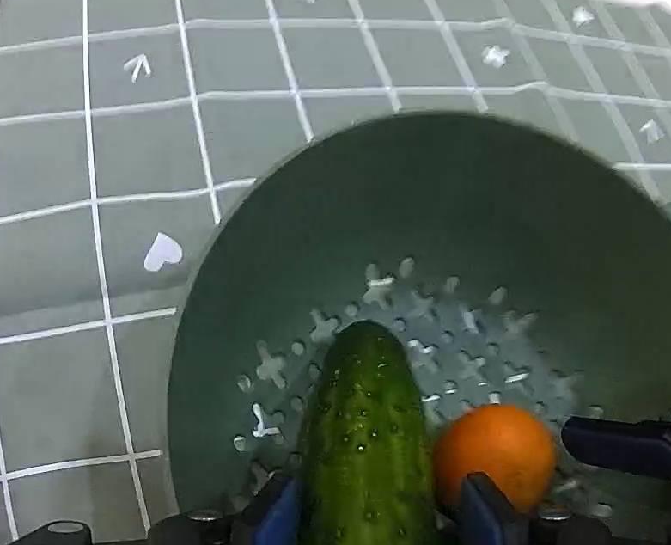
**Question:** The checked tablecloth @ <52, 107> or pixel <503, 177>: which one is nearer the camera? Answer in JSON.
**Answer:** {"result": "pixel <503, 177>"}

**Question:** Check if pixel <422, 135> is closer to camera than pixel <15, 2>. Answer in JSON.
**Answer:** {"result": true}

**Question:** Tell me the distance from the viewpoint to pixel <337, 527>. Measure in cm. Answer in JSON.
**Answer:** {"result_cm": 14.9}

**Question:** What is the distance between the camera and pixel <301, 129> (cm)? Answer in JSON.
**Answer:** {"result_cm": 28.0}

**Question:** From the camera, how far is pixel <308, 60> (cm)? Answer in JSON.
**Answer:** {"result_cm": 30.1}

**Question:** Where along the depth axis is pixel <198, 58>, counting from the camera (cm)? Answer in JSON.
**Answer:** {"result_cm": 28.6}

